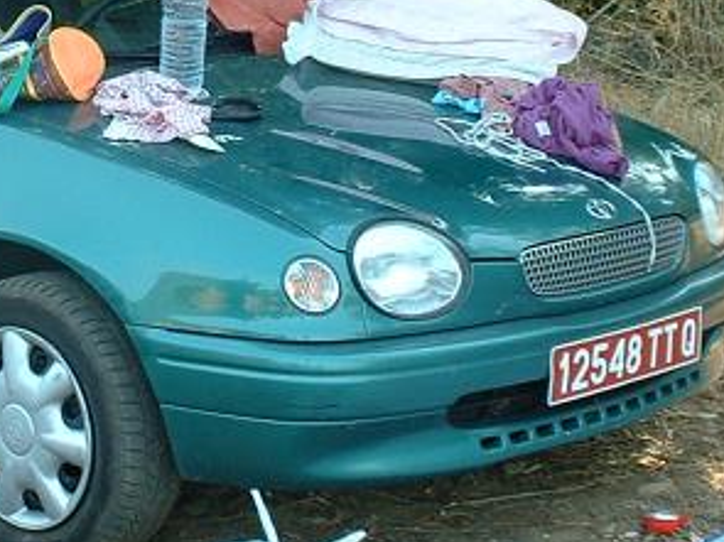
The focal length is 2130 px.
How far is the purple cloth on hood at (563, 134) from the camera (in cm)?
528.9
